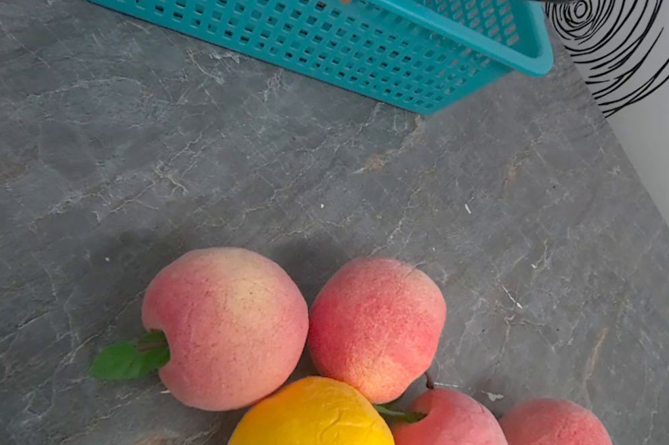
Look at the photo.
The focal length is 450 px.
Relative to the camera, the pink peach seen at (225, 302) sits at a depth of 19.2cm.
The Euclidean distance from the pink peach seen at (225, 302) to the turquoise basket seen at (409, 34) measures 20.9cm.
The real-world width of the pink peach seen at (225, 302) is close to 6.2cm.
